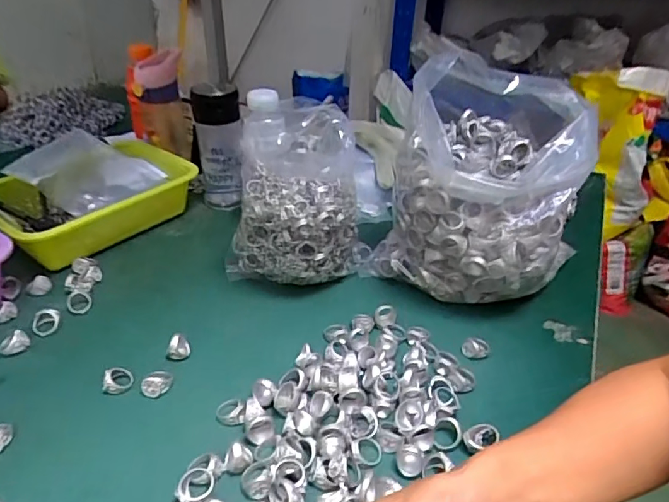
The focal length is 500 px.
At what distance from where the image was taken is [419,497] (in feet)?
0.88

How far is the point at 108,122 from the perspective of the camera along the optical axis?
1.09 meters

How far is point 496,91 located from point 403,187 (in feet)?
0.51

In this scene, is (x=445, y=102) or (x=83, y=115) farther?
(x=83, y=115)

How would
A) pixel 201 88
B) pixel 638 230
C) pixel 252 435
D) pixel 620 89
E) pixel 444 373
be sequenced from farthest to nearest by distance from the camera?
pixel 638 230, pixel 620 89, pixel 201 88, pixel 444 373, pixel 252 435

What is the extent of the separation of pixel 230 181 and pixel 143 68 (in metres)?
0.24

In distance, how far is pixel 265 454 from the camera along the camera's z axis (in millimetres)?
430

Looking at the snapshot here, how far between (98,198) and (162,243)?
0.357 ft

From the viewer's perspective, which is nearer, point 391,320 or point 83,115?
point 391,320

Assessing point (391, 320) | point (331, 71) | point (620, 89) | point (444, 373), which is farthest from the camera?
point (331, 71)

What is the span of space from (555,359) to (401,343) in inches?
6.41

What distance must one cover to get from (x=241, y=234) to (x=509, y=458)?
40.3 centimetres

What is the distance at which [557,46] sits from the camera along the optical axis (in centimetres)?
173.8

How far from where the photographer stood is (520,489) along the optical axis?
29.0 cm

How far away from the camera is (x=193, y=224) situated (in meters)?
0.76

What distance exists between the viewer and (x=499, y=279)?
53.5 cm

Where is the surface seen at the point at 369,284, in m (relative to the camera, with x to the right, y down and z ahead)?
(0.045, 0.043, 0.644)

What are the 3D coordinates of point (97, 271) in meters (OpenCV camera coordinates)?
(-0.302, 0.026, 0.631)

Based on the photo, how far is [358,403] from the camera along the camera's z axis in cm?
47.5

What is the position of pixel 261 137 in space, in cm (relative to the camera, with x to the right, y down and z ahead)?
(-9.5, -14.9, 65.5)

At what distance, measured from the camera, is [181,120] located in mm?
867

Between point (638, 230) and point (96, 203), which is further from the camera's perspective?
point (638, 230)

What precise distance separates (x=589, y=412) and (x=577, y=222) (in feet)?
1.38
